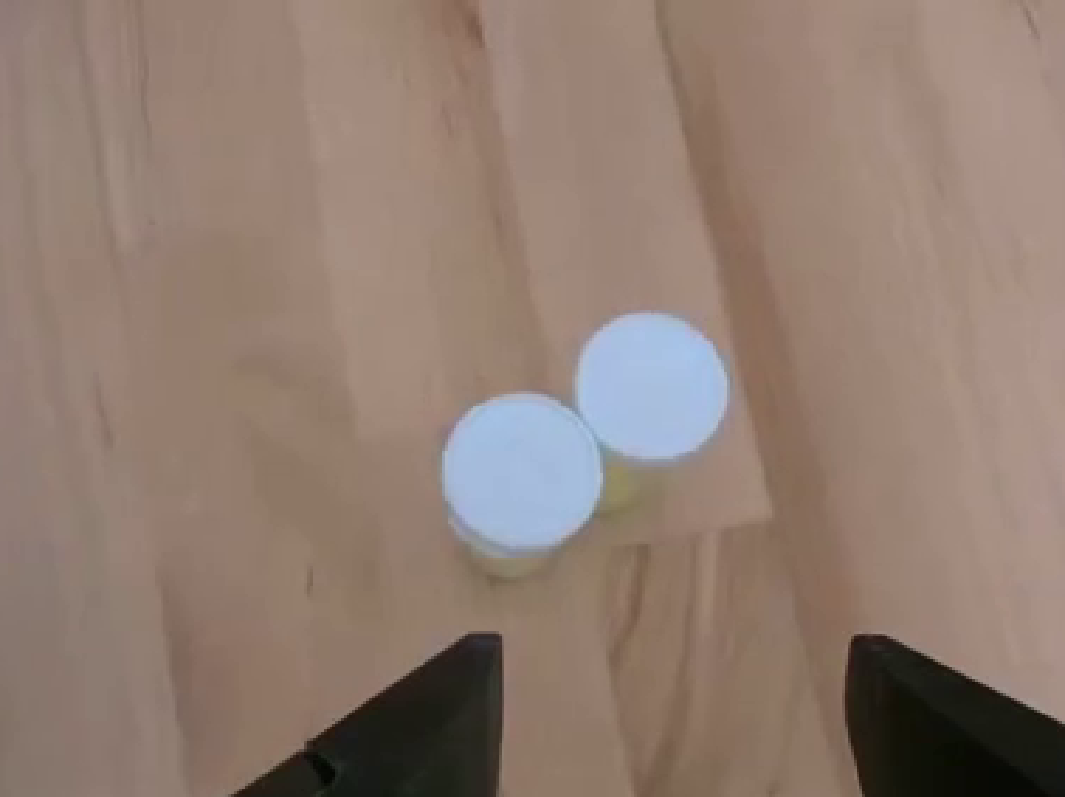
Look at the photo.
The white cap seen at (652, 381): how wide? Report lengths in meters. I'd say 0.026 m.
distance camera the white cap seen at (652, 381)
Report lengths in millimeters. Close to 156 mm.
